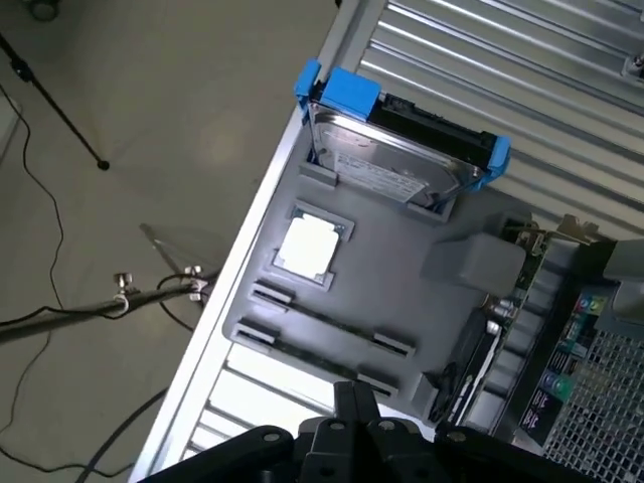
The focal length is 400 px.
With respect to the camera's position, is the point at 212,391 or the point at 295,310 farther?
the point at 212,391

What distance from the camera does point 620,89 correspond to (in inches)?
13.69

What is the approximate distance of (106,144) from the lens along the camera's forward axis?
1261mm

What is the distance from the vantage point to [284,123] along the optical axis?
1238 millimetres

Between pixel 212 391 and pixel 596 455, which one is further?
pixel 212 391

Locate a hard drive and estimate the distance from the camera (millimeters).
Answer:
(403, 161), 223 millimeters

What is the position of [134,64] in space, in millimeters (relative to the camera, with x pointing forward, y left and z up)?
(1271, 606, 588)

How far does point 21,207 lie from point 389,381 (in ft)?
4.599

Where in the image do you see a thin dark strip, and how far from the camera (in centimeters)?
(322, 320), 33.5 centimeters

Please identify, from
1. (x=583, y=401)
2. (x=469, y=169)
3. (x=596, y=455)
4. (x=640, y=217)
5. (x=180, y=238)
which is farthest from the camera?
(x=180, y=238)

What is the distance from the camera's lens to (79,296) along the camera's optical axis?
1.237m

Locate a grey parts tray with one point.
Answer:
(403, 262)

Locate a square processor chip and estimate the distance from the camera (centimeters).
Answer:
[309, 246], 33.7 centimeters

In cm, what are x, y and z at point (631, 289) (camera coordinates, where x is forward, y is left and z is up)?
(27.9, -22.1, -3.1)

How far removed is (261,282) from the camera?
345mm

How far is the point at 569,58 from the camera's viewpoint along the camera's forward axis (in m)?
0.352

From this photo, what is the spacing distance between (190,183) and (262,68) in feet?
1.406

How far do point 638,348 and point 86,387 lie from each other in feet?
4.665

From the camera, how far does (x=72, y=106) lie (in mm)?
1276

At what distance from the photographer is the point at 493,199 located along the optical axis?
350 millimetres

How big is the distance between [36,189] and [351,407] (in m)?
1.489
